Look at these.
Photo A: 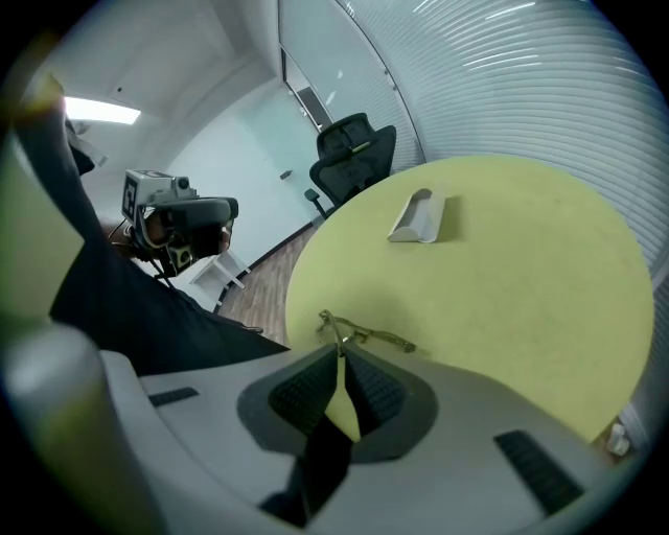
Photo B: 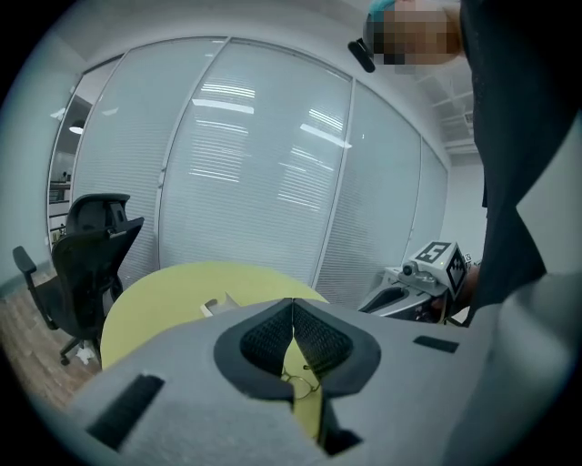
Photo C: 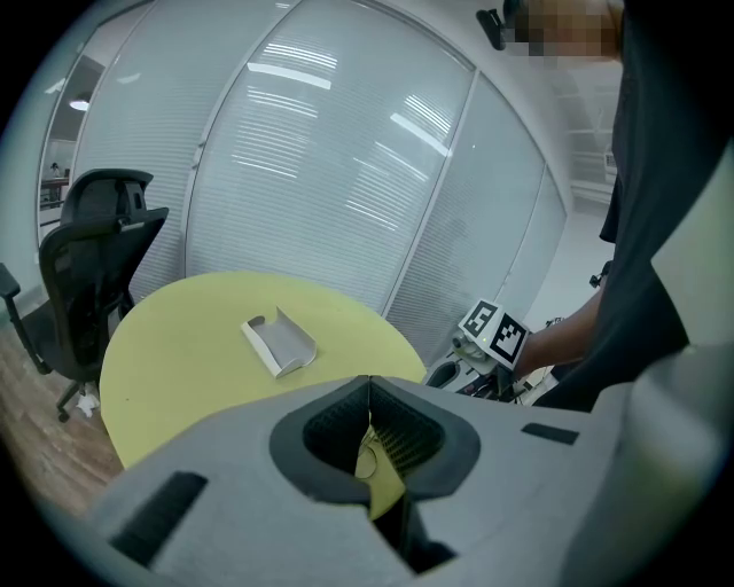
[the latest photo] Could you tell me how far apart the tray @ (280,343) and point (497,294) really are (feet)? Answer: 5.3
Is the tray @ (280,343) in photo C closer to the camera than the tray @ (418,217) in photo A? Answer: no
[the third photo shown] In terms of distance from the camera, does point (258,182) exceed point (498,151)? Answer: no
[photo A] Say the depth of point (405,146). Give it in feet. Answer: 2.5
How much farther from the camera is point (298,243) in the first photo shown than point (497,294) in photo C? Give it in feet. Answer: 4.2
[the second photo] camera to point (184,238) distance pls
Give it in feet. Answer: 2.3
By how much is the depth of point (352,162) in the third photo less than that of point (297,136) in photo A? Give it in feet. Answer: 4.5
